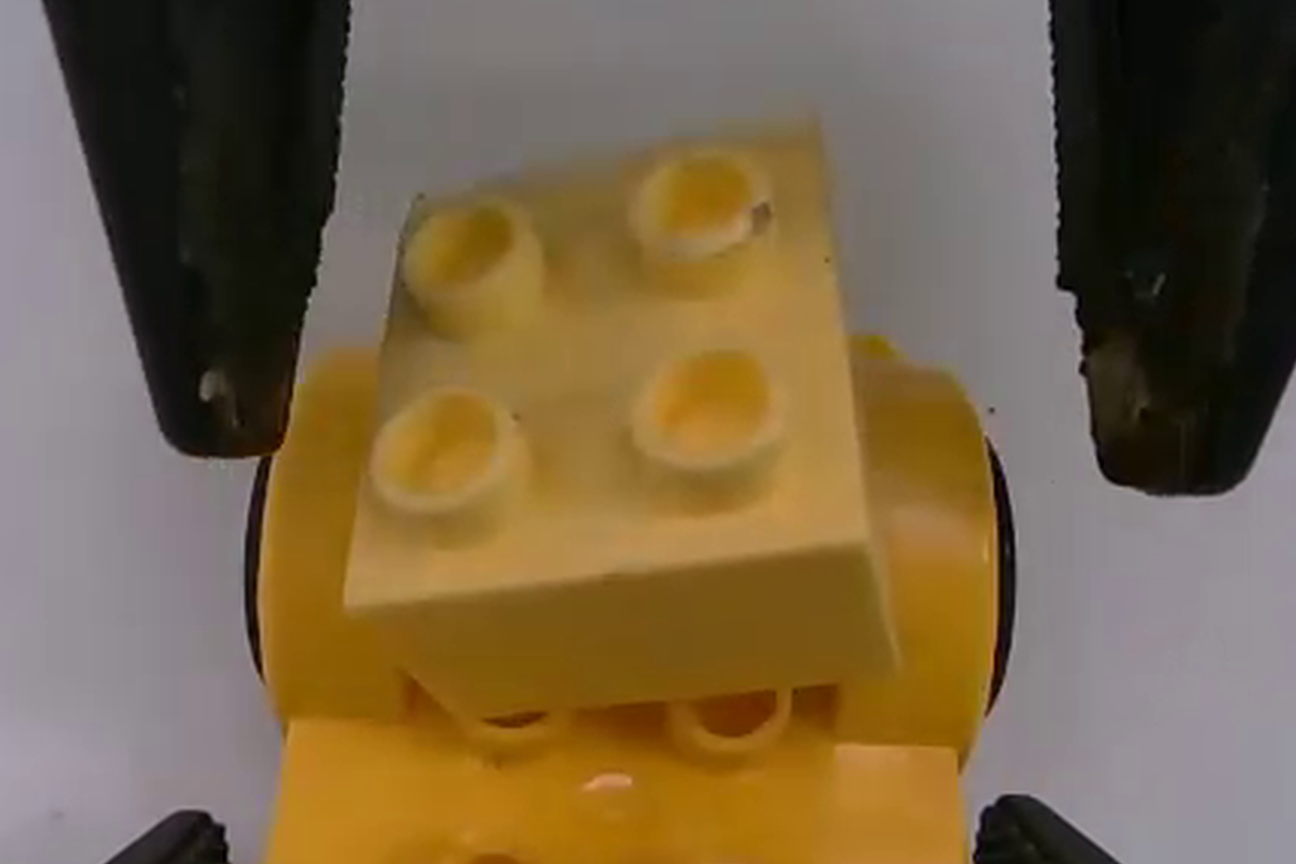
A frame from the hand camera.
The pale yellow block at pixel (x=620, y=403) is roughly 3.1 cm across.
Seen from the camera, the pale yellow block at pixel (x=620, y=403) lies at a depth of 7.8 cm.
